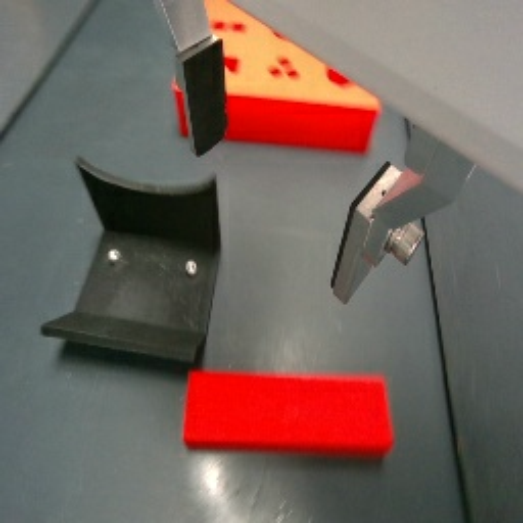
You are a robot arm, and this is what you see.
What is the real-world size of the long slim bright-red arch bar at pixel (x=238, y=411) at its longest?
5.8 in end to end.

